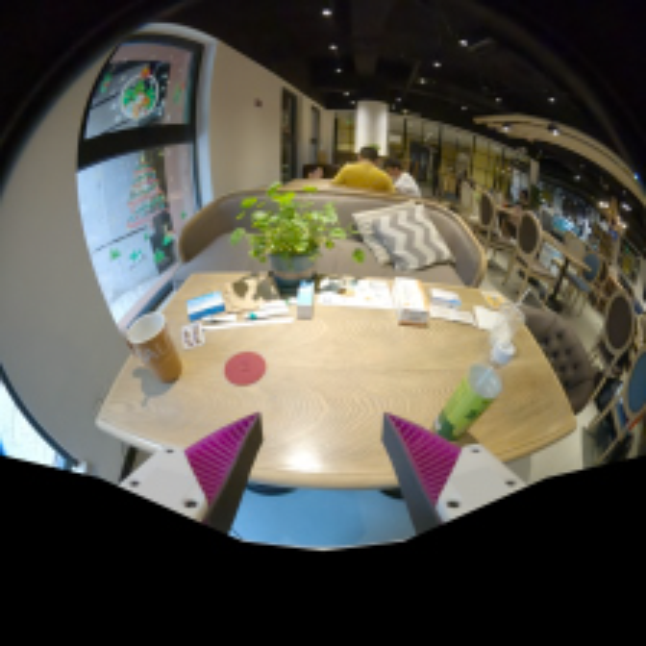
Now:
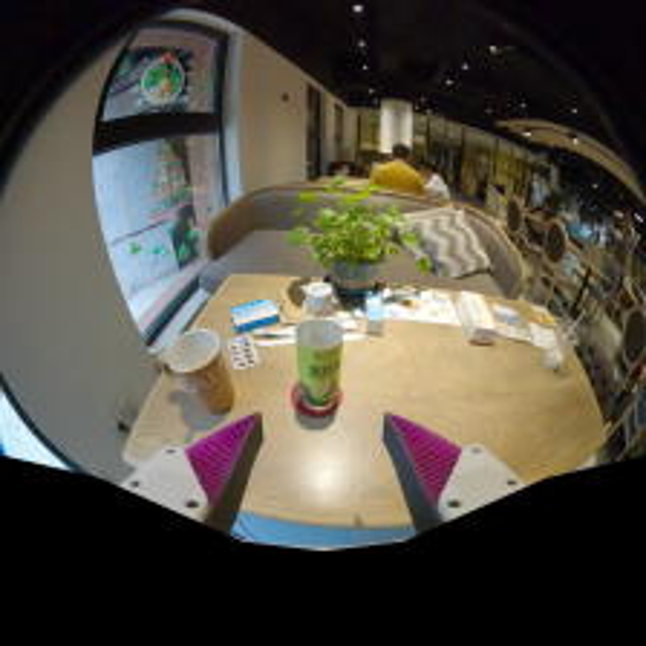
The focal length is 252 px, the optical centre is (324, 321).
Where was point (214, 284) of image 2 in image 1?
[180, 283]
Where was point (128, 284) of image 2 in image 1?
[110, 289]
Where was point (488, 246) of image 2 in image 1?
[449, 238]
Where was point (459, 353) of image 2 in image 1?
[386, 333]
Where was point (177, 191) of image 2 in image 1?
[152, 200]
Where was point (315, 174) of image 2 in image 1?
[290, 177]
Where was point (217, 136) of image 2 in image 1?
[191, 146]
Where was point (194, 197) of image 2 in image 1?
[170, 204]
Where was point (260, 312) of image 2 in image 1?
[210, 303]
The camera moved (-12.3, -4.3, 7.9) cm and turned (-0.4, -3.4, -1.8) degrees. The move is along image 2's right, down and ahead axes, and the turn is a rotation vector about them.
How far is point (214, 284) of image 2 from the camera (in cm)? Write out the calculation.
In image 1: (180, 283)
Lens distortion: too large to triangulate
Depth by eye: about 118.9 cm
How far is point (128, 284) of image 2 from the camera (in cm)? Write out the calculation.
In image 1: (110, 289)
Lens distortion: too large to triangulate
Depth by eye: about 88.8 cm
